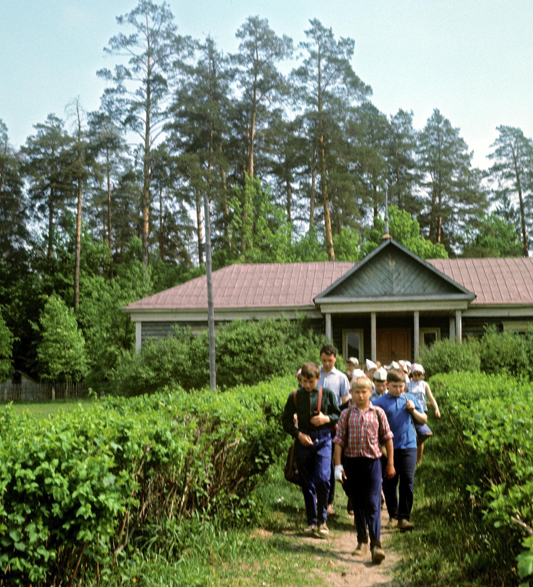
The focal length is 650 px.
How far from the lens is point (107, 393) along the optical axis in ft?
102

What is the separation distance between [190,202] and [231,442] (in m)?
33.0

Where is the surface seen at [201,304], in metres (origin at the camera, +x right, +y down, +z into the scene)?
(-2.57, 0.43, 25.79)

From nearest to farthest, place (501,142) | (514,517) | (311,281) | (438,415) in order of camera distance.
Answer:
1. (514,517)
2. (438,415)
3. (311,281)
4. (501,142)

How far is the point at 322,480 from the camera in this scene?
21.6 ft

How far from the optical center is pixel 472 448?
6.34 meters

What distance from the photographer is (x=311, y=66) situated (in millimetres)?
40118

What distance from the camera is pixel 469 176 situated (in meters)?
48.0

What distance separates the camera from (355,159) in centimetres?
4004

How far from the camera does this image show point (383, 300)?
2375cm

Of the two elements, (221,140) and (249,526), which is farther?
(221,140)

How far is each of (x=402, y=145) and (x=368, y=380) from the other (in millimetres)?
44105

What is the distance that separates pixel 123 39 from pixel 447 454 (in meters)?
33.7

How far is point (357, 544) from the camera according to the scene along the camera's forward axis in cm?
618

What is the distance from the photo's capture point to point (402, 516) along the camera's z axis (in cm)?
677

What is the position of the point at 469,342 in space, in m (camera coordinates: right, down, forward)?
(6.10, 1.48, 19.32)

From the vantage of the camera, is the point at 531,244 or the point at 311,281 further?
the point at 531,244

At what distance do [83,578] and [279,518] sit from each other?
346 centimetres

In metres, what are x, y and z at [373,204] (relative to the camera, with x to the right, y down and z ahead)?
(7.28, -6.04, 44.28)

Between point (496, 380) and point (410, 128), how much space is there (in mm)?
41712

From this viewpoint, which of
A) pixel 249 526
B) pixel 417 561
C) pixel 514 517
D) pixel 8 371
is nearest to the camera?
pixel 514 517

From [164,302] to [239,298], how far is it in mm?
3003

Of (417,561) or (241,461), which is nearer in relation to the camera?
(417,561)
